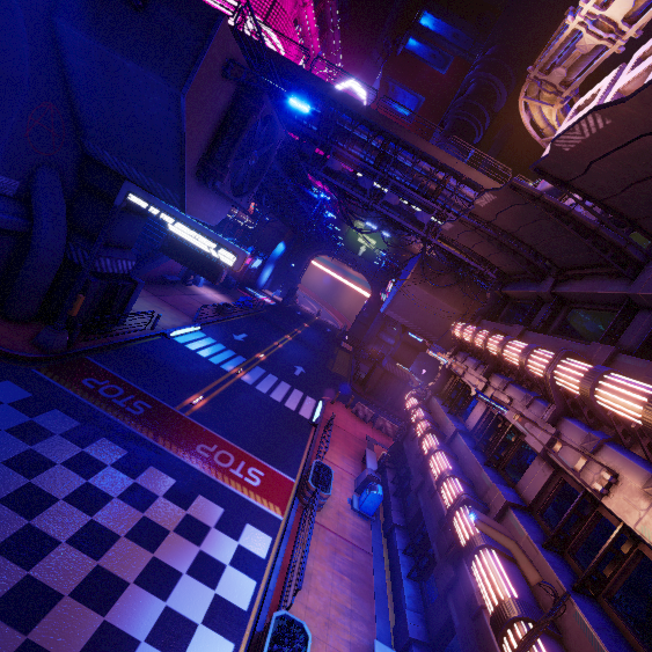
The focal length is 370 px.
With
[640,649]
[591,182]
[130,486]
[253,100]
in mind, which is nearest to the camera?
[640,649]

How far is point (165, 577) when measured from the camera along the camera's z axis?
9130 mm

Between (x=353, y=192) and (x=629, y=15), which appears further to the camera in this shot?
(x=353, y=192)

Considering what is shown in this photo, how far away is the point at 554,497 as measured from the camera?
9.19m

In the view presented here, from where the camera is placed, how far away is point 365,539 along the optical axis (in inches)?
567

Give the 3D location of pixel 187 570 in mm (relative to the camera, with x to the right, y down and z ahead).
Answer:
(-3555, 6266, 9590)

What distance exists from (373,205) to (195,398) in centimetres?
1873

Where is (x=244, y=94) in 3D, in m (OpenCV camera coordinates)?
(-3.13, -8.99, 14.47)

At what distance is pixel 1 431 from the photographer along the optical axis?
10.5 m

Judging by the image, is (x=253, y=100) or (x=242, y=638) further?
(x=253, y=100)

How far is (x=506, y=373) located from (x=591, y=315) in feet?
10.8

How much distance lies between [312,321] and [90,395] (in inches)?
1833

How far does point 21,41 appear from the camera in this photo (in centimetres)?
1198

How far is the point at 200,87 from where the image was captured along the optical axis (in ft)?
40.6

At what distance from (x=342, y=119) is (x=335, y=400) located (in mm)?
20176

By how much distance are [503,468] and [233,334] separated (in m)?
23.4

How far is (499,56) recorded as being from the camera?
55.6m

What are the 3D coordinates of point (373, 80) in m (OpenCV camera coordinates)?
(7.81, -40.10, 60.38)

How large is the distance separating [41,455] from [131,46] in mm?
12678

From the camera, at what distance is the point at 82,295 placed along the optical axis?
14801mm

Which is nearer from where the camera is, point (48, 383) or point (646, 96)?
point (646, 96)

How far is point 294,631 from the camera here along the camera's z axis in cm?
854

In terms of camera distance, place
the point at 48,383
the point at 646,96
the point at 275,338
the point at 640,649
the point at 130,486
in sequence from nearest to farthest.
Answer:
1. the point at 646,96
2. the point at 640,649
3. the point at 130,486
4. the point at 48,383
5. the point at 275,338
